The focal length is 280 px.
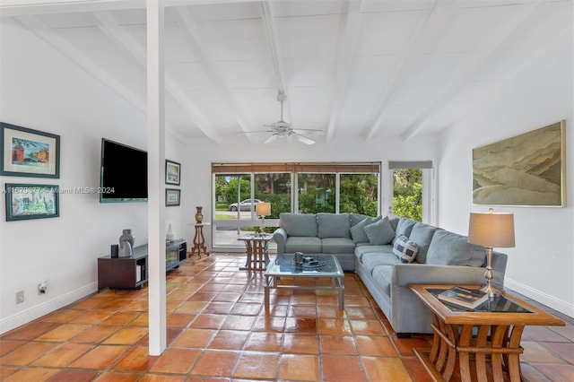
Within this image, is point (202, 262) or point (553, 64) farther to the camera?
point (202, 262)

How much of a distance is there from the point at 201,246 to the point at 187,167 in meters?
1.80

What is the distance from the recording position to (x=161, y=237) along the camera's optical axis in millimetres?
2225

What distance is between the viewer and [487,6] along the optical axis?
2.45m

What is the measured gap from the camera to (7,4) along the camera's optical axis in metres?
2.22

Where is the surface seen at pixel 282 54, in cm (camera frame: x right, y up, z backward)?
(-6, 153, -309)

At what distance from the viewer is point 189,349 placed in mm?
2264

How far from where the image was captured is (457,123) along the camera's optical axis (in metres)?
4.96

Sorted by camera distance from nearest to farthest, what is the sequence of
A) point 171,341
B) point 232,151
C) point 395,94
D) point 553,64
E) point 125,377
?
point 125,377 → point 171,341 → point 553,64 → point 395,94 → point 232,151

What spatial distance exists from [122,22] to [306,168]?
161 inches

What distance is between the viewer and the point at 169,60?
3.25 metres

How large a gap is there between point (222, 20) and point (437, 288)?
9.94 ft

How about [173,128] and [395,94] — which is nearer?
[395,94]

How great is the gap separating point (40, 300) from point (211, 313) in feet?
5.76

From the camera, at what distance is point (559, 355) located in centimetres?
218

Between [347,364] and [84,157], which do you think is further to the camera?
[84,157]

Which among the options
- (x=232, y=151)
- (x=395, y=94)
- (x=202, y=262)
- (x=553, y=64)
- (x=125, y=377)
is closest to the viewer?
(x=125, y=377)

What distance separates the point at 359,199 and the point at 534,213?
3060mm

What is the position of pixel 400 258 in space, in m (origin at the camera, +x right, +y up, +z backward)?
(1.40, -0.84, -3.39)

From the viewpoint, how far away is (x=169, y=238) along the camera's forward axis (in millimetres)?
4840

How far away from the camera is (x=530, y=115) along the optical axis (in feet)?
11.0

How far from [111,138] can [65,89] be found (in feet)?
2.81

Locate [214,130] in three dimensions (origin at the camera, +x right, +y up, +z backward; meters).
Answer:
(-1.47, 1.24, -5.62)
